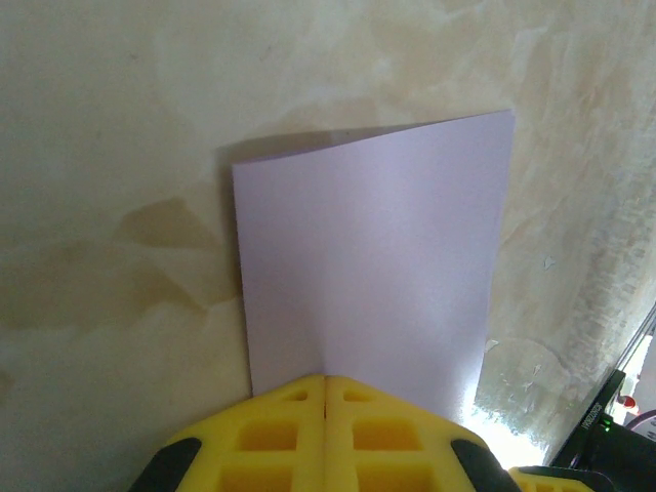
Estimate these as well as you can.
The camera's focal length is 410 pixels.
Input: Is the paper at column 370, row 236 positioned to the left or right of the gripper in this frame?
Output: For the paper at column 370, row 236, it's right.
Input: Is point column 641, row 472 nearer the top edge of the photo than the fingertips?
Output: No.
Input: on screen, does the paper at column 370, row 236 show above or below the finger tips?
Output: In the image, the paper at column 370, row 236 is above the finger tips.
